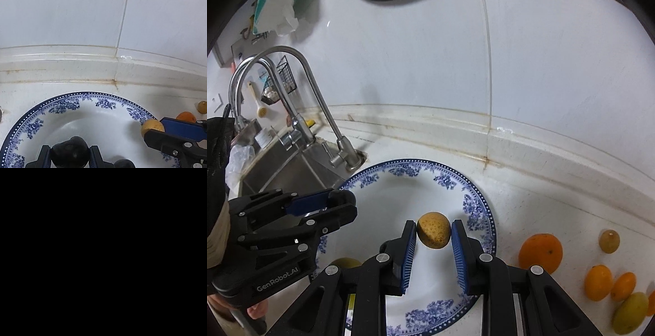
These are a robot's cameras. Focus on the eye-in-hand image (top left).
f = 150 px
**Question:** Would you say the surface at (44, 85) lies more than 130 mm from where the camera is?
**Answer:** Yep.

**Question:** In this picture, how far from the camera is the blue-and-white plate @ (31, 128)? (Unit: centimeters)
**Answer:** In camera coordinates, the blue-and-white plate @ (31, 128) has a depth of 15.9 cm.

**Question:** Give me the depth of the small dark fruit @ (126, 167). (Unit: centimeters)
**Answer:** The small dark fruit @ (126, 167) sits 13.6 cm from the camera.

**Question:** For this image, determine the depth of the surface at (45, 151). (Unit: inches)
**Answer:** The distance from the camera to the surface at (45, 151) is 3.7 in.

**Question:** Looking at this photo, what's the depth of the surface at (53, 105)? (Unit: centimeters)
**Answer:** From where the picture was taken, the surface at (53, 105) is about 19.2 cm away.

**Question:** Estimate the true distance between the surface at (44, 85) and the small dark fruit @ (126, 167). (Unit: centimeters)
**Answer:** Between the surface at (44, 85) and the small dark fruit @ (126, 167), the distance is 17.7 cm.

